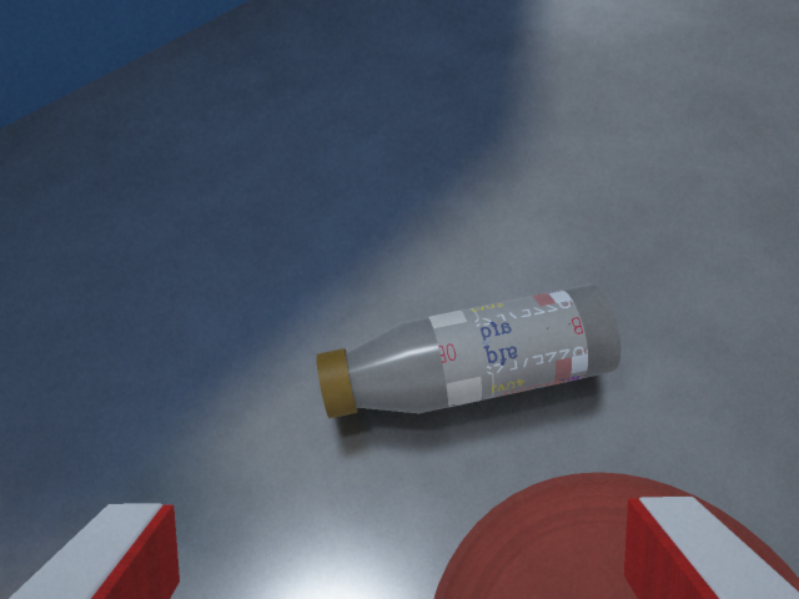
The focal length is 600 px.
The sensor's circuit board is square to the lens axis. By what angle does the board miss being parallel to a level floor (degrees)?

39

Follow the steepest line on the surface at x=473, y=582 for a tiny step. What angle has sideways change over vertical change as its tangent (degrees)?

58

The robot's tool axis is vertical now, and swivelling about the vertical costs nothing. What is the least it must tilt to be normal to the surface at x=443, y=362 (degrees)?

34

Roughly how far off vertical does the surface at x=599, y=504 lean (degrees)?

58

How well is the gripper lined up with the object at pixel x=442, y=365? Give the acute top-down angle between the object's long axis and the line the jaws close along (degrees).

11

